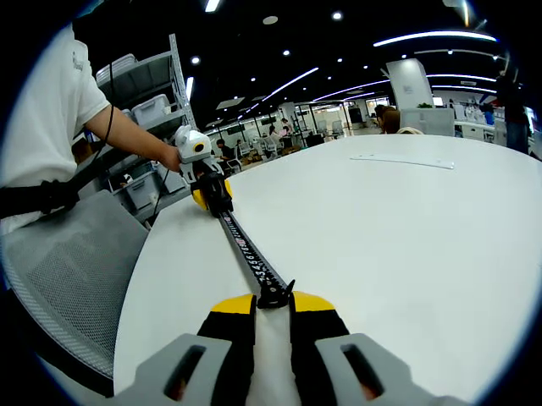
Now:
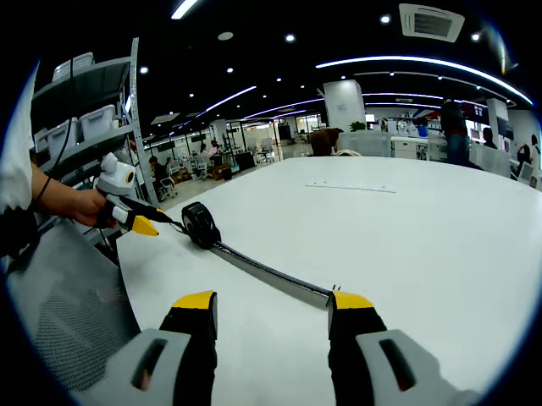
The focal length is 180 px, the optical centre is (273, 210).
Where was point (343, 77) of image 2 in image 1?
[404, 56]
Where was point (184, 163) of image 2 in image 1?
[254, 145]
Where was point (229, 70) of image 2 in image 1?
[286, 53]
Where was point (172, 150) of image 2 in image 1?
[242, 133]
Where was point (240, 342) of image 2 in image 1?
[178, 309]
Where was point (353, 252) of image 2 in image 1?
[364, 238]
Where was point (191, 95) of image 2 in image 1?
[253, 79]
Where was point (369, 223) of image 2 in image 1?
[406, 202]
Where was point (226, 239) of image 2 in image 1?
[239, 210]
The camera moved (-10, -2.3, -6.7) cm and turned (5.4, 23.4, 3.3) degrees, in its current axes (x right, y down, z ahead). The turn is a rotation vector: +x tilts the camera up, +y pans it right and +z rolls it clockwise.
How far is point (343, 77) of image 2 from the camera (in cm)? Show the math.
In image 1: (404, 56)
Lens distortion: too large to triangulate
Depth ≈ 391.1 cm
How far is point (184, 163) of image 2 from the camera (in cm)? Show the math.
In image 1: (254, 145)
Lens distortion: too large to triangulate
Depth ≈ 517.0 cm
